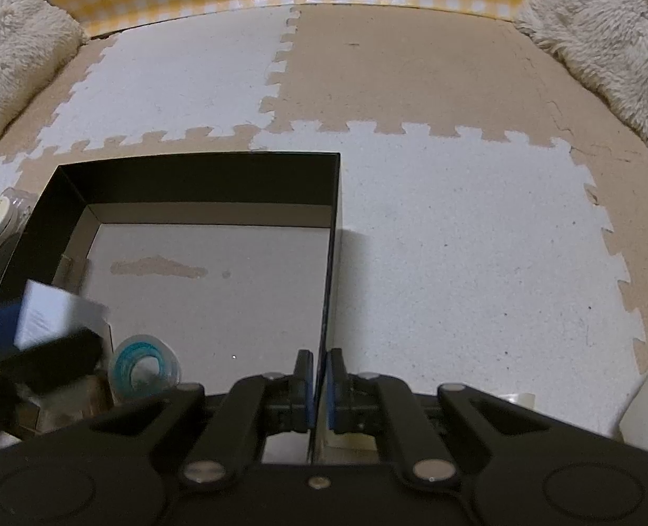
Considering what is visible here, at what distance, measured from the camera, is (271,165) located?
21.6 cm

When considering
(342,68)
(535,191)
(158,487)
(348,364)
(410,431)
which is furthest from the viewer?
(342,68)

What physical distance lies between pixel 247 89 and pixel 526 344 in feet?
1.094

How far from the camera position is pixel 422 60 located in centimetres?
37.5

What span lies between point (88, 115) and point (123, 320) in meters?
0.281

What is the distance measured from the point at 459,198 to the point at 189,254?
0.641 ft

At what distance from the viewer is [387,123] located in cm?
31.8

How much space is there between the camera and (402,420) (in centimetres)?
7.3

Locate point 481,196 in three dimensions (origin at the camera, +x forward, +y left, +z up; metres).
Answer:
(0.273, -0.117, 0.050)

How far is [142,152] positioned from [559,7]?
1.647 ft

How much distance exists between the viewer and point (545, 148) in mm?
299

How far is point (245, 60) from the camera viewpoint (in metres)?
0.390

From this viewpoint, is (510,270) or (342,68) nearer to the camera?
(510,270)

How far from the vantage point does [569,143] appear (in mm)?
304

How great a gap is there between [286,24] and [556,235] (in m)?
0.407

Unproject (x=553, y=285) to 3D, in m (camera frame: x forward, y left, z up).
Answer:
(0.232, -0.155, -0.016)

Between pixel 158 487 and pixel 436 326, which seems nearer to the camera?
pixel 158 487

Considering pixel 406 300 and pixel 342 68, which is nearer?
pixel 406 300

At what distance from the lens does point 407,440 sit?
6.4cm

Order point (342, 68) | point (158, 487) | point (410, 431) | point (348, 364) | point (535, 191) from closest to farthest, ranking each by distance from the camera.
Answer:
1. point (158, 487)
2. point (410, 431)
3. point (348, 364)
4. point (535, 191)
5. point (342, 68)

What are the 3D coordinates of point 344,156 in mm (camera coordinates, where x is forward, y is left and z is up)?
(299, -16, 83)

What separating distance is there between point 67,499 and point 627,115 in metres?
0.493

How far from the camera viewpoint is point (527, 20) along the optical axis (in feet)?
1.325
